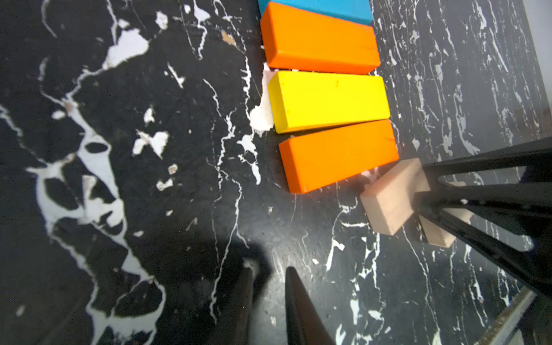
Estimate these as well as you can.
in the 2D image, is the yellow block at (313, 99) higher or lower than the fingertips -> higher
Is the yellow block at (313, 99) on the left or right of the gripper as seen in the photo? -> right
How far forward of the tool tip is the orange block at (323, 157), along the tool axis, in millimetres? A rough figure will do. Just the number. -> 38
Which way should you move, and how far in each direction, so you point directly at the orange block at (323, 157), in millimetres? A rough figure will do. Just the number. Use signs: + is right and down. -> (30, -44)
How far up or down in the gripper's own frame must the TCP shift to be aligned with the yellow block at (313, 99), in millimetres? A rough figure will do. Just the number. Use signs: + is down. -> -71
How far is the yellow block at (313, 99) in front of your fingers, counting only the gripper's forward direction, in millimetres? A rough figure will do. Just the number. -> 51
